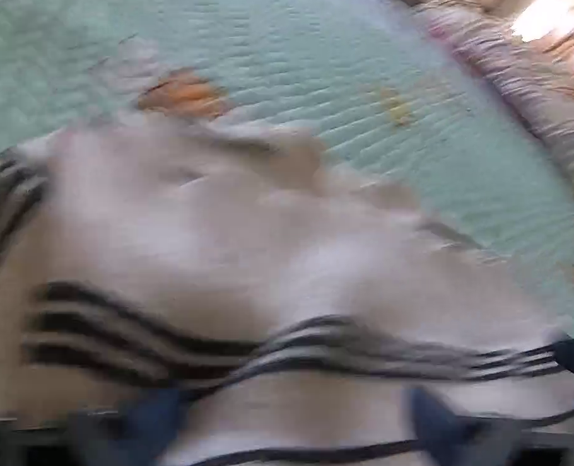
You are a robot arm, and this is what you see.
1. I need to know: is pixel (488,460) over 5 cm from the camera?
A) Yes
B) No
A)
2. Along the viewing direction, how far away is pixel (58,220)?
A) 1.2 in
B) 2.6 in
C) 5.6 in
C)
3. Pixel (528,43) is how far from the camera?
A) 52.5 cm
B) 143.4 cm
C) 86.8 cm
B)
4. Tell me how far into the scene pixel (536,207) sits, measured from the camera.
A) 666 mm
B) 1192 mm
A)
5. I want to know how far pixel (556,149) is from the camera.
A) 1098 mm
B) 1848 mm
A)
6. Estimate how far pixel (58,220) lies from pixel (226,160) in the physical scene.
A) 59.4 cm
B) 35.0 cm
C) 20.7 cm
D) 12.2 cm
D)
